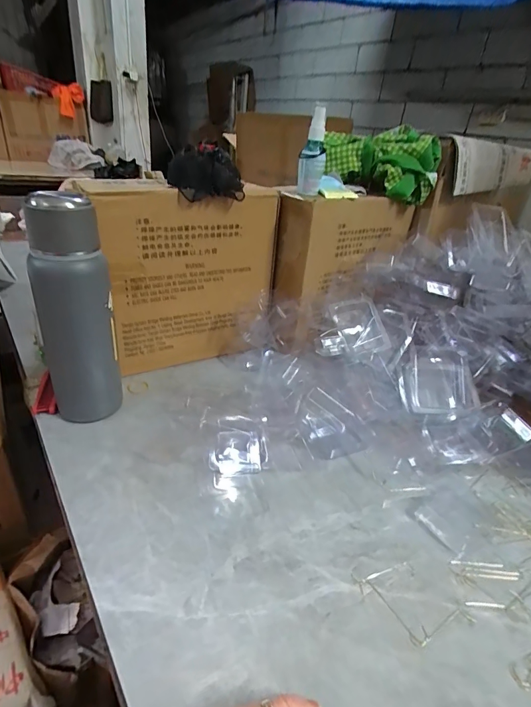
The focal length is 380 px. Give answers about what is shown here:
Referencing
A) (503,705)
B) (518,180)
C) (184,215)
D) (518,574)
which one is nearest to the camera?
(503,705)

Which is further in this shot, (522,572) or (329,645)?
(522,572)

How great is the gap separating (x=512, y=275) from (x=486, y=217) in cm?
10.7

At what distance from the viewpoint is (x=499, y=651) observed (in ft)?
1.033

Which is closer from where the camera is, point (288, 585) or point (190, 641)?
point (190, 641)

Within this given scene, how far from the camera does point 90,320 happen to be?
18.10 inches

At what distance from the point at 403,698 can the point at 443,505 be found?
0.677ft

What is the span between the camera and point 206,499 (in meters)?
0.415

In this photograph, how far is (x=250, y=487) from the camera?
435mm

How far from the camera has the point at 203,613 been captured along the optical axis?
0.317 meters

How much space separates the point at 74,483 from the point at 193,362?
28.9cm

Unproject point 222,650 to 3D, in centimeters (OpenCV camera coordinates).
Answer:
(-3.4, 23.2, 29.7)

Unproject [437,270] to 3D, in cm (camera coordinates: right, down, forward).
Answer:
(30.3, -14.7, 67.0)

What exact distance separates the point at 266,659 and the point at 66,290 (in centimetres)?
40.3

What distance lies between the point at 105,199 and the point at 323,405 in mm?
392

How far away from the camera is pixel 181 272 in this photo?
22.71 inches

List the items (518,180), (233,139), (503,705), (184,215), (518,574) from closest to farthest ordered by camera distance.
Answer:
(503,705) < (518,574) < (184,215) < (518,180) < (233,139)

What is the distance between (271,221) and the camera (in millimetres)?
613

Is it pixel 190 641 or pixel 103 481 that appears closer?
pixel 190 641

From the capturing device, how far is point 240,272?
0.628 metres

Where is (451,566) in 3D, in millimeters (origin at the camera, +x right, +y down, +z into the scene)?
(183, 211, 377)

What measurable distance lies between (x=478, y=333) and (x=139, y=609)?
61.1 centimetres

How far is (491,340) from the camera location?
63.3 cm
